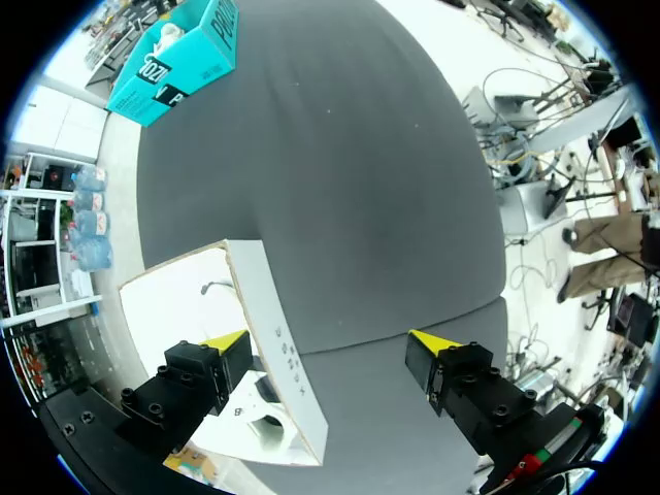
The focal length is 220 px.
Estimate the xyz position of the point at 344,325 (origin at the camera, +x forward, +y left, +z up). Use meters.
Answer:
(0.314, -0.021, -0.108)

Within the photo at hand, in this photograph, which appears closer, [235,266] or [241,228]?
[235,266]

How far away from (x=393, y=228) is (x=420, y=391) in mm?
293

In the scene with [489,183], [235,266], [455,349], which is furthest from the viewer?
[489,183]

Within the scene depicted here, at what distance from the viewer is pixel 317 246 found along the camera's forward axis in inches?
12.29

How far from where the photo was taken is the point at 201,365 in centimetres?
6.4

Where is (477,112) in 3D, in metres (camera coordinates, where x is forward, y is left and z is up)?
(0.727, -0.734, 0.699)

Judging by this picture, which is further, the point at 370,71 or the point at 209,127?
the point at 209,127

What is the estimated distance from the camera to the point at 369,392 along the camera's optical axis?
31.8 cm

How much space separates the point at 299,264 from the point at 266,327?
0.104 metres

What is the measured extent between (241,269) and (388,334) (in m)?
0.230

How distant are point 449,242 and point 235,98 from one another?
0.460 m

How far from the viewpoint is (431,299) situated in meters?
0.301

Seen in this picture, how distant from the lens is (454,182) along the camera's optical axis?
288 millimetres

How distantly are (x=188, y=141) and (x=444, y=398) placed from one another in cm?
50.8

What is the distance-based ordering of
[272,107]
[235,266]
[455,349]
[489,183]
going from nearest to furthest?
1. [455,349]
2. [235,266]
3. [489,183]
4. [272,107]

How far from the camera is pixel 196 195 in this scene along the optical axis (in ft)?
1.074

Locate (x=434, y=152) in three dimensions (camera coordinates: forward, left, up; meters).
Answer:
(0.288, -0.164, 0.159)

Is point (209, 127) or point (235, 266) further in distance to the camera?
point (209, 127)

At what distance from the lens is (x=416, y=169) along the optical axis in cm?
29.3

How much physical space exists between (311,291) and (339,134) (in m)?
0.243

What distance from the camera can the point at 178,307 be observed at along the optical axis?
0.333m

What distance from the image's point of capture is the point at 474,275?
293 mm
